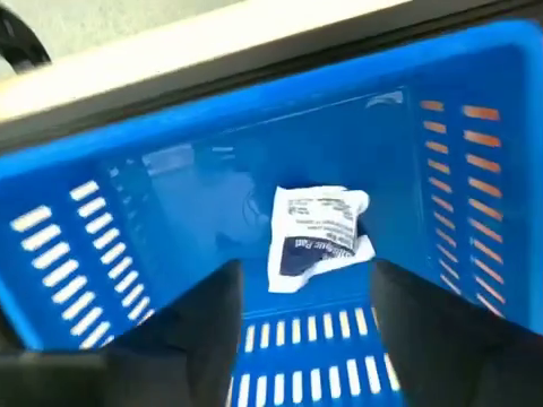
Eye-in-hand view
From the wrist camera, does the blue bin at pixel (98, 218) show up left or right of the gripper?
left
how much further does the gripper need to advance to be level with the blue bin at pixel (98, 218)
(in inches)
1.4 in
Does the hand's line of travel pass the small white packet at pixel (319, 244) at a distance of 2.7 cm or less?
yes
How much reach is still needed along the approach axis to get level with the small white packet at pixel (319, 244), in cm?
3.5 cm
